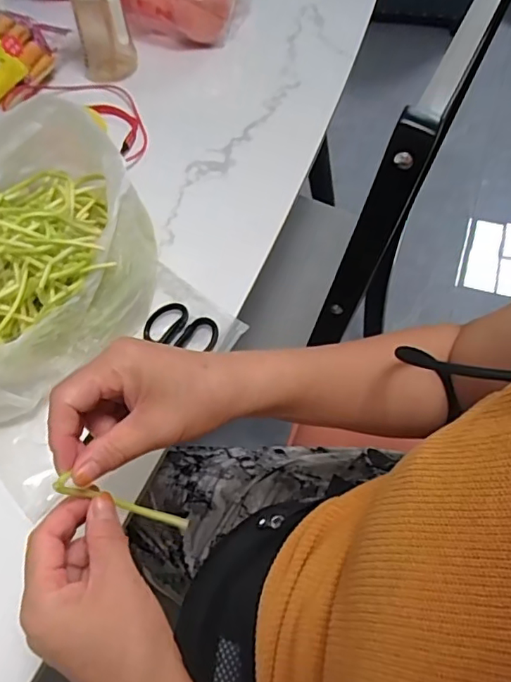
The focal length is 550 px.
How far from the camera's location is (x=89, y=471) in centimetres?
29.7

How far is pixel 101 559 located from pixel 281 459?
1.162 ft

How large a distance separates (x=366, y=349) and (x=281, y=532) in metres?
0.15

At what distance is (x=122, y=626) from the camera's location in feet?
0.86

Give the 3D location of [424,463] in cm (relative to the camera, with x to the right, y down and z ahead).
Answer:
(8.7, 6.4, 28.9)

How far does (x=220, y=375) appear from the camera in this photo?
31.8cm

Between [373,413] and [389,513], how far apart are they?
0.341ft

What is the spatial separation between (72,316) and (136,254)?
0.08 meters

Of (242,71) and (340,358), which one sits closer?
(340,358)

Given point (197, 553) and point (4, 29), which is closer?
point (197, 553)

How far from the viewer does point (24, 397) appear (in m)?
0.46

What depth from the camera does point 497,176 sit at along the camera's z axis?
169.4cm

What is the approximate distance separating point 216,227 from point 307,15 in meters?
0.41

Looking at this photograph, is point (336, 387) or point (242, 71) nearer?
point (336, 387)

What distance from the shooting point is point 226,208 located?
681 millimetres

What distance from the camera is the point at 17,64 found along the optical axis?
0.72m

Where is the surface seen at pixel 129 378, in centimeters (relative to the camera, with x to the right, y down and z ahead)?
(-7.0, 2.1, 29.8)

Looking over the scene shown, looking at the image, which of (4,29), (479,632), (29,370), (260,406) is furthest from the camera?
(4,29)

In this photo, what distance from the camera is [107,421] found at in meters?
0.33

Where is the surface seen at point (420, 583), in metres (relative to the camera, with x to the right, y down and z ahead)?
(0.075, 0.111, 0.252)

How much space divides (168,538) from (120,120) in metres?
0.54

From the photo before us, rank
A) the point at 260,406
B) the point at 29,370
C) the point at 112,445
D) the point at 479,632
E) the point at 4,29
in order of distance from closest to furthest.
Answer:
the point at 479,632 → the point at 112,445 → the point at 260,406 → the point at 29,370 → the point at 4,29

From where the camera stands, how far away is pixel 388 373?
0.38m
